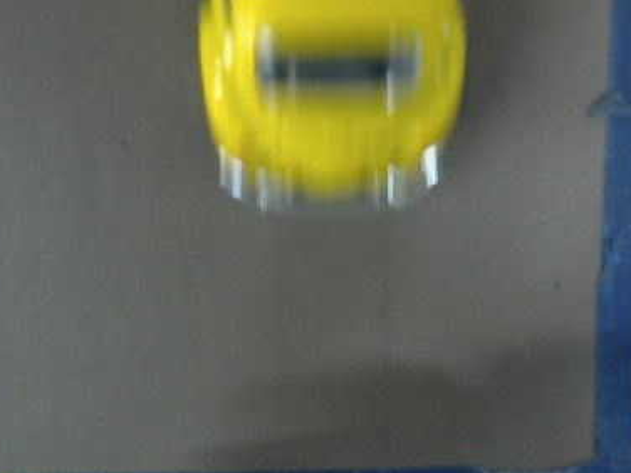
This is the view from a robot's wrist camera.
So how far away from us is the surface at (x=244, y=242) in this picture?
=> 16.2 cm
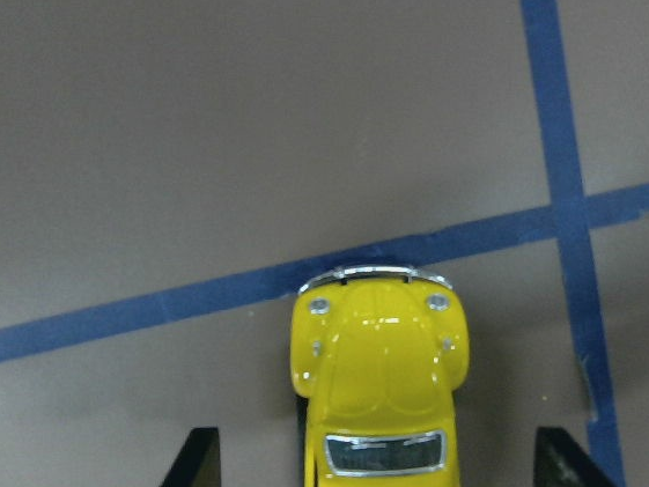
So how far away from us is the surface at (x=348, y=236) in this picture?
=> 16.1 cm
